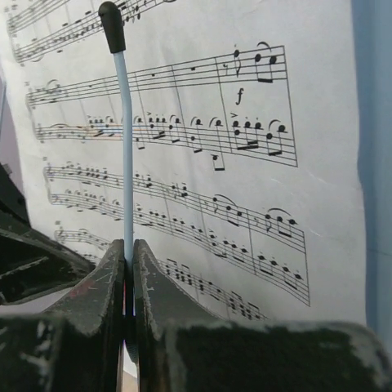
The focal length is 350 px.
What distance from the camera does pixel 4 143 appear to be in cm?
75.8

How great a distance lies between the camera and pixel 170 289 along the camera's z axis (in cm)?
9.3

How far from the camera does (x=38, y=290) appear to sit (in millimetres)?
228

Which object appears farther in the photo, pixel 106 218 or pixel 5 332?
pixel 106 218

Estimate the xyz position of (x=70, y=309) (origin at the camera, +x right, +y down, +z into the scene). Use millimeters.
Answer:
(-28, 25, 74)

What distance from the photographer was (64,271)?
218mm

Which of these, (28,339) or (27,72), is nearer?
(28,339)

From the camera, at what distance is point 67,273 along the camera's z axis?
0.714ft

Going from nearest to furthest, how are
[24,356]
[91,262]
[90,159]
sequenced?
[24,356] → [90,159] → [91,262]

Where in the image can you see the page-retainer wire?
(127,147)

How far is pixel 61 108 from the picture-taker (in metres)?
0.177

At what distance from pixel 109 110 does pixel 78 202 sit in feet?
0.206

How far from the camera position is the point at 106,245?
0.200 meters

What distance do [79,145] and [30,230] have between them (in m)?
0.083

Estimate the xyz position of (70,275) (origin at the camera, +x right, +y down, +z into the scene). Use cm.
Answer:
(-8.1, 5.1, 21.7)

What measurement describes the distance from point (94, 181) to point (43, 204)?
2.28 inches

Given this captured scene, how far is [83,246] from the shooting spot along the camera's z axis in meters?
0.212

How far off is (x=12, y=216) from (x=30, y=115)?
7.8 cm
